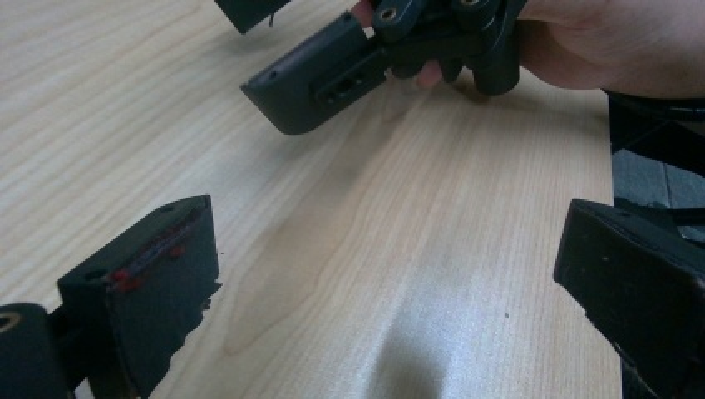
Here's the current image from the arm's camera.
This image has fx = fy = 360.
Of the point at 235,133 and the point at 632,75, the point at 632,75 is higher.
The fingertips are 29 mm off the tabletop.
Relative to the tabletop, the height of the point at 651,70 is 55 mm.
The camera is 119 mm above the tabletop.
